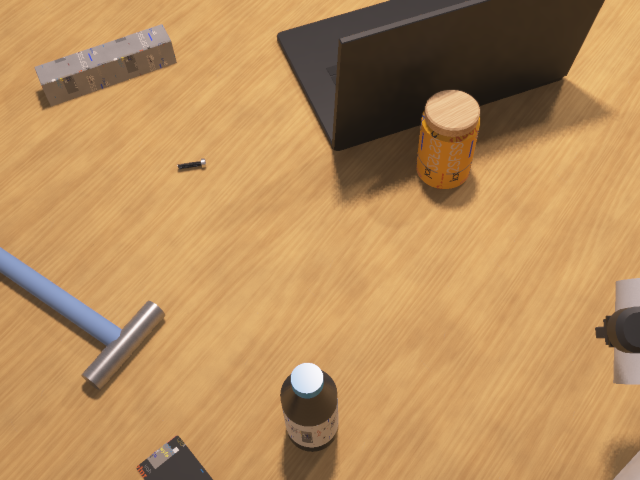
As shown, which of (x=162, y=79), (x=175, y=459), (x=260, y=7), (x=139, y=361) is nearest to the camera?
(x=175, y=459)

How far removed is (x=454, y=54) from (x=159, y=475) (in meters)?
0.58

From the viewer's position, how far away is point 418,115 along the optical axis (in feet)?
3.36

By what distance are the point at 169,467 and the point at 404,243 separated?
1.239ft

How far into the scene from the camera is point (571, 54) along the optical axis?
1.03 meters

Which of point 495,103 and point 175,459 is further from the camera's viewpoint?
point 495,103

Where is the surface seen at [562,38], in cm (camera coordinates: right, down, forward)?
(30.9, -25.7, 98.7)

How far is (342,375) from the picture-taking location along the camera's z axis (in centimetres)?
85.9

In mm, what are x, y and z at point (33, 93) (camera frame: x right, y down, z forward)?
(-410, -210, 1107)

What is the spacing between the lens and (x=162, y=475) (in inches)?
31.67

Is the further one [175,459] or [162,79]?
[162,79]

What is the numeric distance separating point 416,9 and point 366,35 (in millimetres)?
363

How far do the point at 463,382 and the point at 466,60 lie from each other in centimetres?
39.0

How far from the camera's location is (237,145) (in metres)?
1.04

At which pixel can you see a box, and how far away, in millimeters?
(106, 65), 1078 millimeters

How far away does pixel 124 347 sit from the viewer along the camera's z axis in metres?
0.86

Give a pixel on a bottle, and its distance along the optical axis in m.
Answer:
(310,407), 0.729 m

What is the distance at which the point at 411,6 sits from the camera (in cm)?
116.3

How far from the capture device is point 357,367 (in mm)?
864
